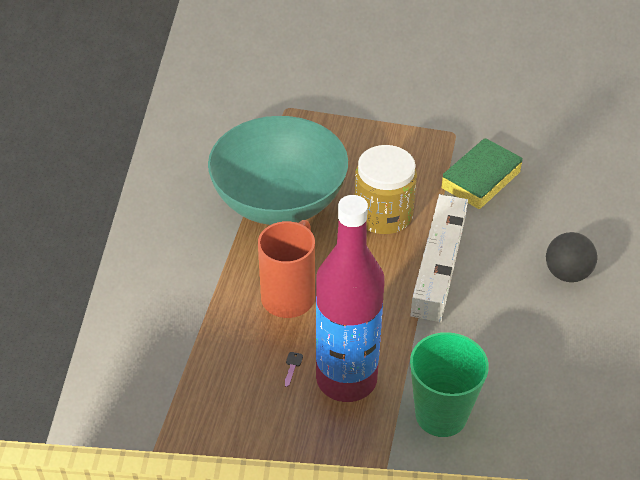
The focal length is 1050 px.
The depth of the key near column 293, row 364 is 4 feet.
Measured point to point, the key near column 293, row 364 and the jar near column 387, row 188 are 1 foot apart.
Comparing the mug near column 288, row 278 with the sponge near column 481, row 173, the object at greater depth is the sponge.
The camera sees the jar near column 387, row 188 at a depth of 5 feet.
